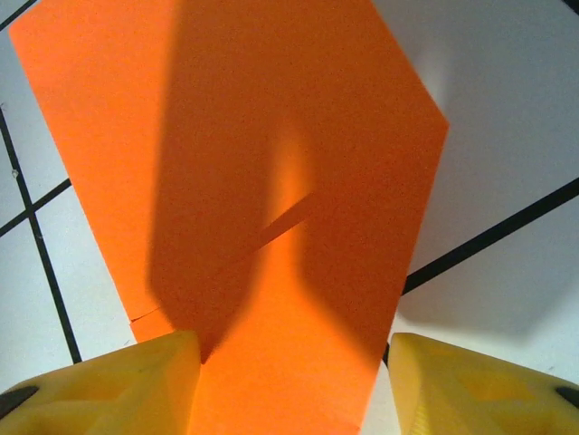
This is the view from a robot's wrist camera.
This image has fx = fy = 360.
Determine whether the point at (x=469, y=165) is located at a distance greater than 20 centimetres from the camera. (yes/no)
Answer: No
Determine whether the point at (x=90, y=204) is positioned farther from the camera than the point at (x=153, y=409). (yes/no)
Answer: Yes
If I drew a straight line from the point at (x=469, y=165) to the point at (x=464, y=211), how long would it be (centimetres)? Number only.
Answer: 1.4
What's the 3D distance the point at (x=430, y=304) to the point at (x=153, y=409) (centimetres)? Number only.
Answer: 7.5
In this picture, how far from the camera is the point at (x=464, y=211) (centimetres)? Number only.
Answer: 10.2
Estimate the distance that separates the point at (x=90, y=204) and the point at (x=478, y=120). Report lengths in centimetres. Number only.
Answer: 12.0
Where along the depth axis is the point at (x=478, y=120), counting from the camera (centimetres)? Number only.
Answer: 10.6
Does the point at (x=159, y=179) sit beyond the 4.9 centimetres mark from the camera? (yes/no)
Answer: Yes
